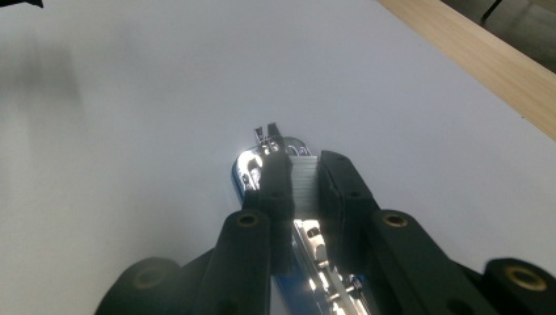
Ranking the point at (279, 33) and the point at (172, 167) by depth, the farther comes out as the point at (279, 33).
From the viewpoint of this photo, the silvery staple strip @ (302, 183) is 3.8 inches away.
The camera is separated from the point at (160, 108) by 9.7 inches.
